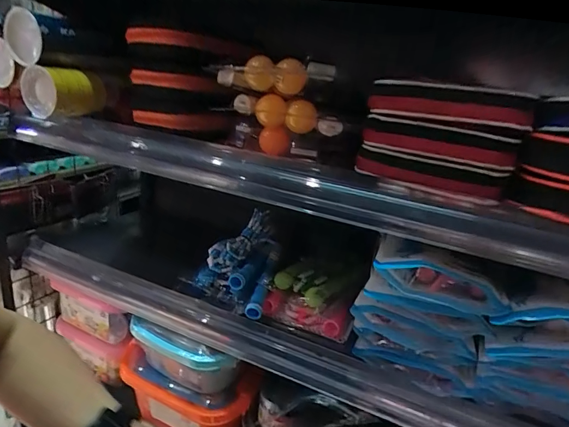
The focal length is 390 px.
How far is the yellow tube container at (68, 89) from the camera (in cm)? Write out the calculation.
Endpoints: (20, 92), (106, 92)
Real span: about 12.1 cm
Apparent span = 106 - 20 = 86 px
Distance = focal length * real span / apparent span = 390 * 12.1 / 86 = 54.9 cm
